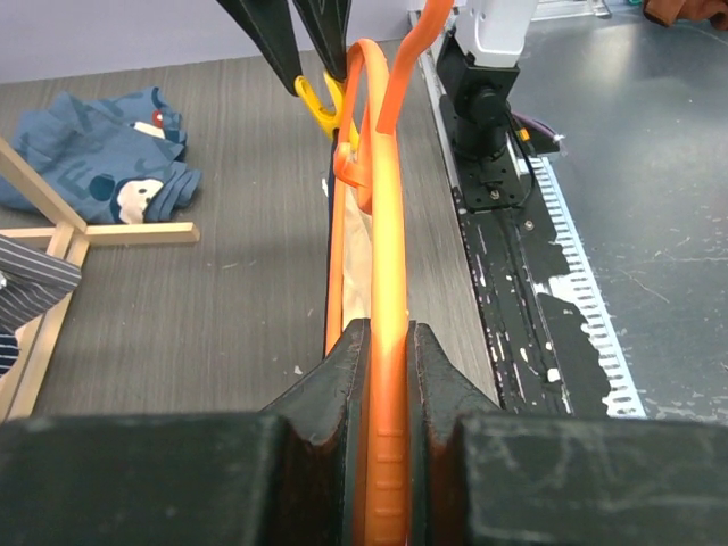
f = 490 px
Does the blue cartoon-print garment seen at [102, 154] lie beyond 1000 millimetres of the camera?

No.

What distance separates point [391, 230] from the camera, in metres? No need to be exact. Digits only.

0.14

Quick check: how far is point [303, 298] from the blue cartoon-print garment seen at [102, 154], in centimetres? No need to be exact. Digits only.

32

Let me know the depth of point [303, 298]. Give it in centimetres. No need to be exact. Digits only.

54

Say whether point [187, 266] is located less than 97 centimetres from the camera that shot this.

Yes.

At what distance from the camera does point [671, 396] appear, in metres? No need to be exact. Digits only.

0.44

